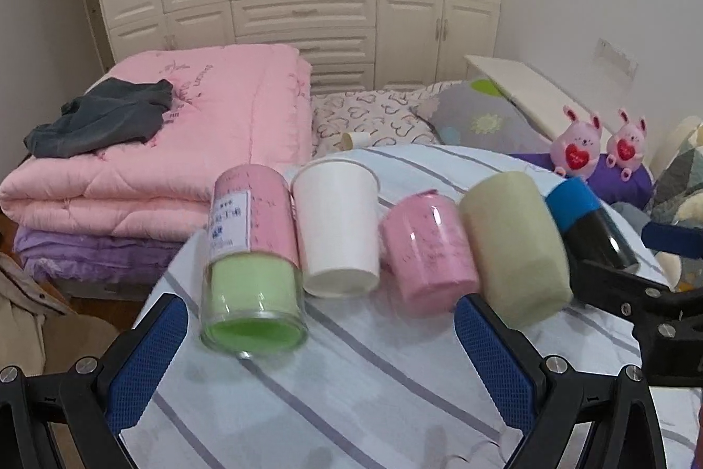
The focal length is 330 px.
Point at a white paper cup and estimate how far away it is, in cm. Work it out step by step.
Position in the image: (336, 192)
Opposite edges: (334, 157), (335, 297)
Span in the image = √((335 − 334)² + (297 − 157)²) = 140 px
Real span ≈ 10.2 cm
Distance = focal length × real span ÷ span in the image = 330 × 10.2 ÷ 140 = 24.0 cm
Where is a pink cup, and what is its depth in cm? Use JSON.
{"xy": [423, 232], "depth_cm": 20.4}
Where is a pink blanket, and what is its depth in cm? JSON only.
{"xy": [242, 104], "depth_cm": 86.8}
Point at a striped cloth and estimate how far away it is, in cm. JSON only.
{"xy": [339, 439], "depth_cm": 15.9}
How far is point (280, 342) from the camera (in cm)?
19.6
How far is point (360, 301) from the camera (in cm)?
23.2
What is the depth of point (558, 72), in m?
1.164
